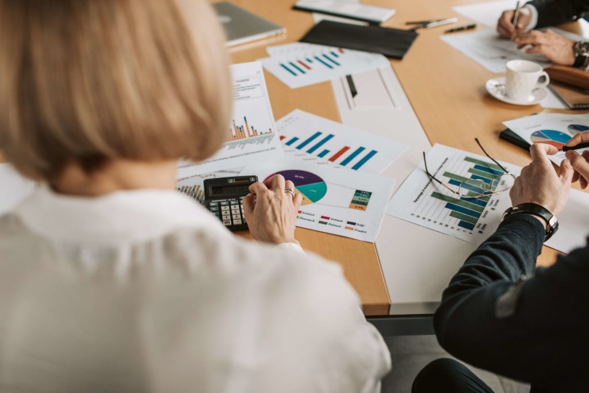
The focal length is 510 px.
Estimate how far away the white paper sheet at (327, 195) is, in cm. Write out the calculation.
Opposite edges: (242, 172), (387, 204)
True size across the view ≈ 31.2 cm
Apparent size = √((387 - 242)² + (204 - 172)²) = 148 px
Depth = focal length × true size / apparent size = 510 × 31.2 / 148 = 107.5 cm
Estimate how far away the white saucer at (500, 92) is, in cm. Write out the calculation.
Opposite edges: (484, 84), (546, 98)
True size across the view ≈ 17.7 cm
Apparent size = √((546 - 484)² + (98 - 84)²) = 64 px
Depth = focal length × true size / apparent size = 510 × 17.7 / 64 = 141.0 cm
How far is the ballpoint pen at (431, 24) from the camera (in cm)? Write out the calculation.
Opposite edges: (406, 25), (457, 20)
True size across the view ≈ 18.6 cm
Apparent size = √((457 - 406)² + (25 - 20)²) = 51 px
Depth = focal length × true size / apparent size = 510 × 18.6 / 51 = 186.0 cm
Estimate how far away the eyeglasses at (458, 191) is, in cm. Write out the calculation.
Opposite edges: (426, 174), (514, 174)
True size across the view ≈ 19.2 cm
Apparent size = 514 - 426 = 88 px
Depth = focal length × true size / apparent size = 510 × 19.2 / 88 = 111.3 cm
